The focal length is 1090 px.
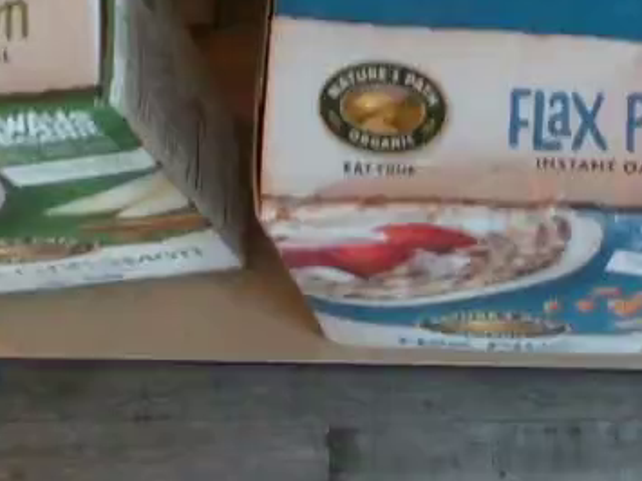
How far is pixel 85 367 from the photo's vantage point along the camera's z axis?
53.2 centimetres

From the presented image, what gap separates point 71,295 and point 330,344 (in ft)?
0.353

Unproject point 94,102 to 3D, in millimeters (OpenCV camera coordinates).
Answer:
(-51, -31, 254)

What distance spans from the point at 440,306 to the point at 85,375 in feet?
0.827

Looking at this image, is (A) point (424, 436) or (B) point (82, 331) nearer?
(B) point (82, 331)

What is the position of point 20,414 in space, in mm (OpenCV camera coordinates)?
(-143, 84, 532)

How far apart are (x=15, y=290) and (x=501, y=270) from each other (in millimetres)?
229

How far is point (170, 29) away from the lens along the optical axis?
0.323 m

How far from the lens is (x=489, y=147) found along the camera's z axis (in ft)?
0.815

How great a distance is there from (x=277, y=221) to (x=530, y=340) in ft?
0.508

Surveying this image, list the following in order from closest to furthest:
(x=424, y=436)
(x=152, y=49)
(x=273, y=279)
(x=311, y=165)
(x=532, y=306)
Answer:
1. (x=311, y=165)
2. (x=152, y=49)
3. (x=532, y=306)
4. (x=273, y=279)
5. (x=424, y=436)

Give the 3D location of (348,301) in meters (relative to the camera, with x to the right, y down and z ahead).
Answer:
(0.008, 0.018, 0.331)

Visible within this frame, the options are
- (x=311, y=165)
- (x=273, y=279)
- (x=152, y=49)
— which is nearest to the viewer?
(x=311, y=165)

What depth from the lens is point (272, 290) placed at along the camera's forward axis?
1.468 feet

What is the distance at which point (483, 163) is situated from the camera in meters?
0.247

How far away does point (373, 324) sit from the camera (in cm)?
36.3

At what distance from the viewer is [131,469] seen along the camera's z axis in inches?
20.52

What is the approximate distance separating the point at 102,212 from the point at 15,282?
107 mm

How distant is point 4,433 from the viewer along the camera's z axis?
1.743ft

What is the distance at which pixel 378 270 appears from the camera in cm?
29.7

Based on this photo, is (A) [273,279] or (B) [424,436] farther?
(B) [424,436]

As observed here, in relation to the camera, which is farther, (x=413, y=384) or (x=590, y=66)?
(x=413, y=384)

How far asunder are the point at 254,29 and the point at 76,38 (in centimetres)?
22.1
